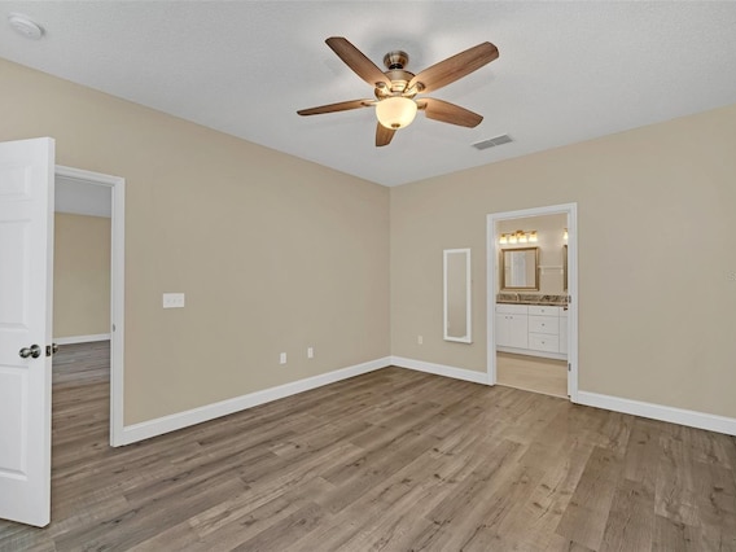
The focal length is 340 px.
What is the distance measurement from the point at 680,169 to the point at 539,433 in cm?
287

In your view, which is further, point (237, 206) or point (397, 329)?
point (397, 329)

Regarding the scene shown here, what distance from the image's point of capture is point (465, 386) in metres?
4.49

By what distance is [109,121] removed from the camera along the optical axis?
2817 mm

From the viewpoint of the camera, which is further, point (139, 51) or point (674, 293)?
point (674, 293)

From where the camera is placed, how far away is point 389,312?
5.66m

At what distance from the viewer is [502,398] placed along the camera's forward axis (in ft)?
13.3

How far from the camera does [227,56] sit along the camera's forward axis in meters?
2.33

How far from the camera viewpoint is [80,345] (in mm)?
7129

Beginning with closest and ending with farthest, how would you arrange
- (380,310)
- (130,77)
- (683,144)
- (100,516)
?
(100,516) → (130,77) → (683,144) → (380,310)

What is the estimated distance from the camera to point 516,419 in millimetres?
3458

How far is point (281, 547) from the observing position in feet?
5.81

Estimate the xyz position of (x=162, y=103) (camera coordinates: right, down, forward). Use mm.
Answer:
(-1813, -1523, 2958)

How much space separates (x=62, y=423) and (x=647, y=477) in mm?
5021

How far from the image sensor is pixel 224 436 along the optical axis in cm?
304

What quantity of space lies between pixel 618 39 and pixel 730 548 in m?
2.97

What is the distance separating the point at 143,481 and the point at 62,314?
6824mm

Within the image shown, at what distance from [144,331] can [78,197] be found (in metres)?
4.82

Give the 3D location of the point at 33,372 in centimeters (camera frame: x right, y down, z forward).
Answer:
(-193, 56, 191)

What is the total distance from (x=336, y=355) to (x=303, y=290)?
3.50 ft

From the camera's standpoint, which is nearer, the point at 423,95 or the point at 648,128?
the point at 423,95

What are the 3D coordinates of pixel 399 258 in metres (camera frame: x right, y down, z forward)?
(0.52, -0.28, 5.60)

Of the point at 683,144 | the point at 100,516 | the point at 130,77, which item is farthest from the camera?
the point at 683,144
